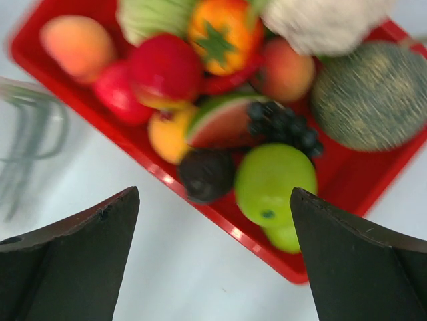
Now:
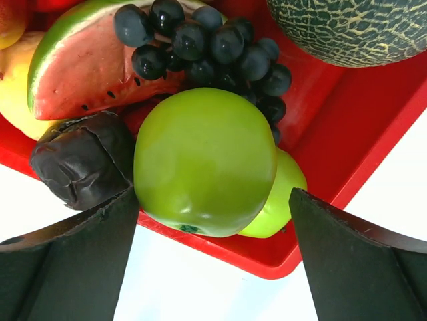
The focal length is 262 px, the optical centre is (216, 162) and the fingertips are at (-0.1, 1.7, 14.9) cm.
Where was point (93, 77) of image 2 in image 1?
[223, 129]
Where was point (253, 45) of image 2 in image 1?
[308, 129]
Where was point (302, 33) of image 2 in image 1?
[332, 127]
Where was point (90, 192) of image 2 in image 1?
[210, 187]
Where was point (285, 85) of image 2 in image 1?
[321, 153]
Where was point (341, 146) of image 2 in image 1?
[348, 197]
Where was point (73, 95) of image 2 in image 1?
[211, 137]
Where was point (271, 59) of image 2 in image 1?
[316, 138]
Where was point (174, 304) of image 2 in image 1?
out of view
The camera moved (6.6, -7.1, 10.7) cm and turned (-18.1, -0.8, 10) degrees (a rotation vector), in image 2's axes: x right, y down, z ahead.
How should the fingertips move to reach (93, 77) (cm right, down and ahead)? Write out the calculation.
In image 1: (223, 129)
Lens distortion: small
Corrected for the turn = (223, 129) rotated by (18.1, 0.8, -10) degrees = (213, 38)
Disparity in x = 213 - 93 = 120 px
Pixels from centre = 213 - 216 = -3 px
Depth = (focal length × move right - pixels from centre × move ahead) / disparity = (262 × 6.6 - (-3) × 10.7) / 120 = (1729.2 - (-32.1)) / 120 = 1761.3 / 120 = 14.7 cm
Right of the camera = (x - centre x) × depth / focal length = (93 - 216) × 14.7 / 262 = -6.9 cm
Down from the camera = (y - centre y) × depth / focal length = (77 - 162) × 14.7 / 262 = -4.8 cm
From the fingertips = (right, down, depth) - fingertips = (-6.9, -4.8, 14.7) - (-0.1, 1.7, 14.9) = (-6.8, -6.5, -0.2) cm
Between the fingers? no
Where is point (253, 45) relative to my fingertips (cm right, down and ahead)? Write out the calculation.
In image 1: (308, 129)
Lens distortion: small
Corrected for the turn = (308, 129) rotated by (18.1, 0.8, -10) degrees = (307, 20)
Disparity in x = 307 - 253 = 54 px
Pixels from centre = 307 - 216 = 91 px
Depth = (focal length × move right - pixels from centre × move ahead) / disparity = (262 × 6.6 - 91 × 10.7) / 54 = (1729.2 - 973.7) / 54 = 755.5 / 54 = 14.0 cm
Right of the camera = (x - centre x) × depth / focal length = (253 - 216) × 14.0 / 262 = 2.0 cm
Down from the camera = (y - centre y) × depth / focal length = (45 - 162) × 14.0 / 262 = -6.3 cm
From the fingertips = (right, down, depth) - fingertips = (2.0, -6.3, 14.0) - (-0.1, 1.7, 14.9) = (2.1, -8.0, -0.9) cm
Between the fingers? no
